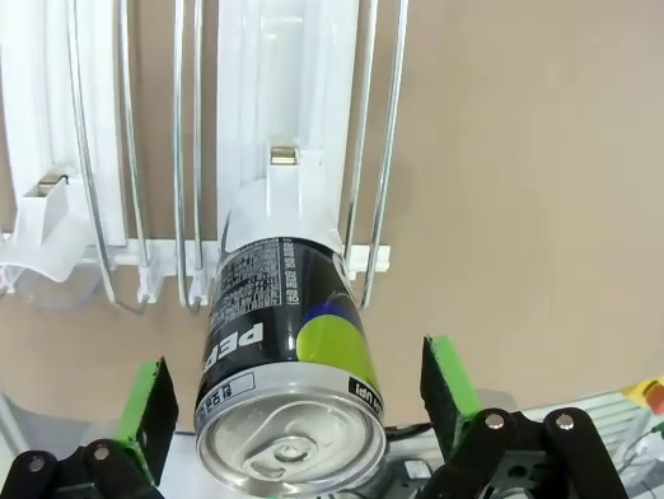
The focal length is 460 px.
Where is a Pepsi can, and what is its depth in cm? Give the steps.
Position in the image: (281, 334)
Edge pixels: (201, 373), (371, 361)
Size in the image = sqrt((371 - 201)**2 + (373 - 361)**2) = 170 px
Physical size ~ 5.1 cm
Depth = focal length * physical size / size in the image = 460 * 5.1 / 170 = 13.8 cm
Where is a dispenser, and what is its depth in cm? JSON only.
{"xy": [288, 55], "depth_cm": 20.7}
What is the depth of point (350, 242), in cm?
25.4
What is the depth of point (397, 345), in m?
0.298
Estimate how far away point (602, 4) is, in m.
0.197
